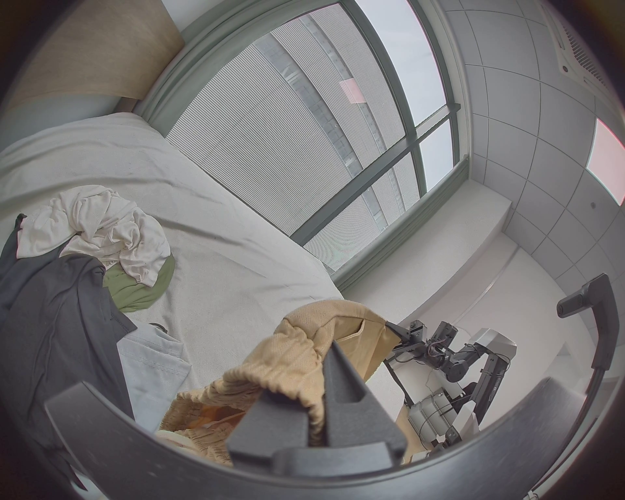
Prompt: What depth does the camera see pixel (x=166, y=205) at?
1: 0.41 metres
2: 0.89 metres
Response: 1

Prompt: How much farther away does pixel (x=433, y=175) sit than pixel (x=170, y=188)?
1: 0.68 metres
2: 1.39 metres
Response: 2

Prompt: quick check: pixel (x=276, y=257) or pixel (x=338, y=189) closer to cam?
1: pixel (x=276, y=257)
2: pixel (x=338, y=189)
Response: 1

